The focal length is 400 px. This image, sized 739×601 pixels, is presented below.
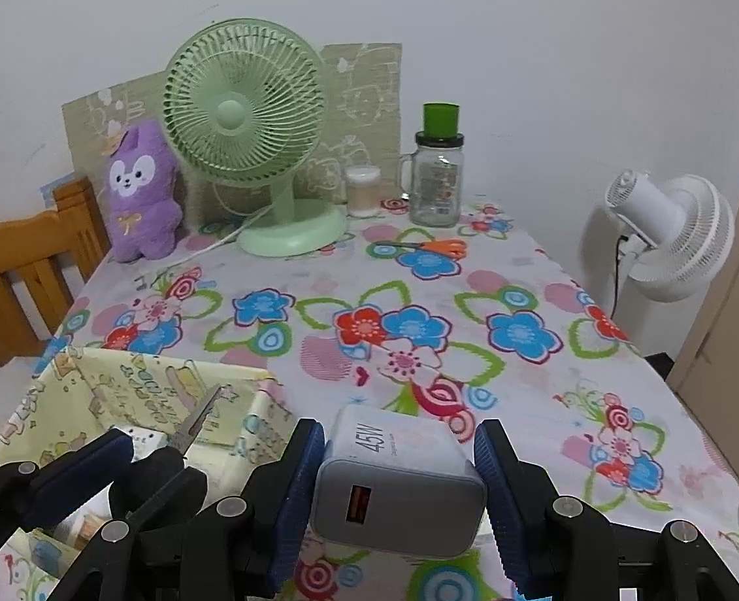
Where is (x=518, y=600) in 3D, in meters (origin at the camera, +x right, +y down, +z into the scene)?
(0.089, 0.184, 0.185)

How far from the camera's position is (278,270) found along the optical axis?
0.519 m

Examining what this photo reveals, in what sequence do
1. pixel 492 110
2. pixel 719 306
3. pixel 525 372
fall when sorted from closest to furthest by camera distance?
pixel 525 372 → pixel 492 110 → pixel 719 306

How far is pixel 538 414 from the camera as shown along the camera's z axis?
309mm

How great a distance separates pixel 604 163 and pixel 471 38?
0.402 m

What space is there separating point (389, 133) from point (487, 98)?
7.42 inches

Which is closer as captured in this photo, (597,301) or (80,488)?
(80,488)

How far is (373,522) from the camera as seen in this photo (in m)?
0.089

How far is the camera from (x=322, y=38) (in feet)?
1.774

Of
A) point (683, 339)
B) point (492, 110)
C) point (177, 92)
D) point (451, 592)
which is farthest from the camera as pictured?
point (683, 339)

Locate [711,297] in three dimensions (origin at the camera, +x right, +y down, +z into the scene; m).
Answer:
(1.101, -0.033, 0.958)

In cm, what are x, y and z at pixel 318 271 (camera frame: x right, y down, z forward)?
(-6.5, -3.8, 51.2)

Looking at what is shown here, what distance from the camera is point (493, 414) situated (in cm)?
31.2

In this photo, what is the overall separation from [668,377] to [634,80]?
1.105m

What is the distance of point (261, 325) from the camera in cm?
42.4

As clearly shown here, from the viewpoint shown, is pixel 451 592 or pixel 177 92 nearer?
pixel 451 592

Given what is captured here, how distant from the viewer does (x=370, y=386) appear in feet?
1.136

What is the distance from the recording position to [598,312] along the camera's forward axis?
0.420 meters

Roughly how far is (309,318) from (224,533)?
14.17 inches

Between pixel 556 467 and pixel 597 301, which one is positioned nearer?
pixel 556 467

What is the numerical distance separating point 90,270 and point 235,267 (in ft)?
1.156

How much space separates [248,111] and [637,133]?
2.603ft

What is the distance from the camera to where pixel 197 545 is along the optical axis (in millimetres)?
62
